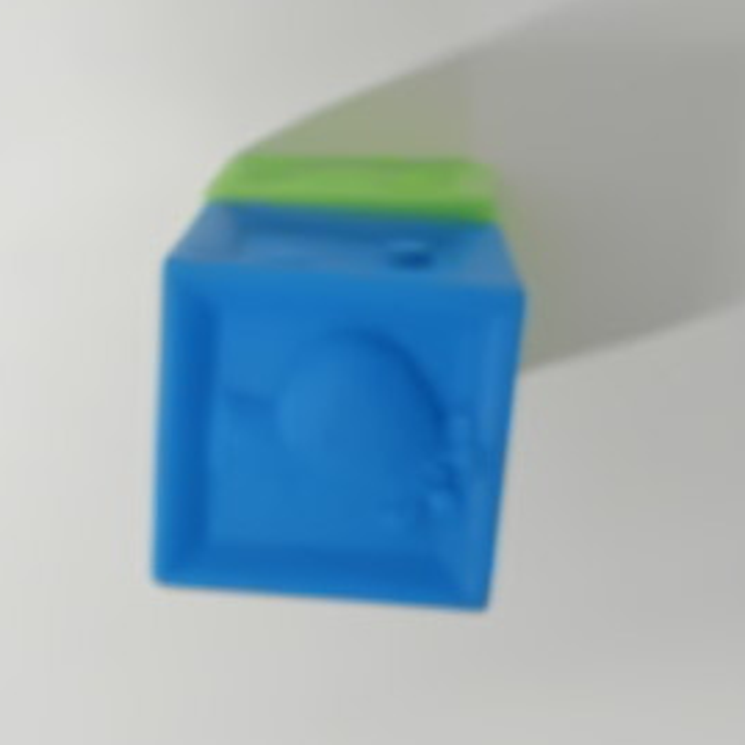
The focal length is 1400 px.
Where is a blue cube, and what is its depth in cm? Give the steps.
Location: (342, 344)
Edge pixels: (161, 389), (508, 417)
Size in pixels = sqrt((508 - 161)^2 + (417 - 389)^2) = 348 px
True size ≈ 5.3 cm
Distance = focal length * true size / size in pixels = 1400 * 5.3 / 348 = 21.3 cm
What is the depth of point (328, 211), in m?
0.254
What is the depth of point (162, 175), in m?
0.307
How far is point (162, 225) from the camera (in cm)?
31.0
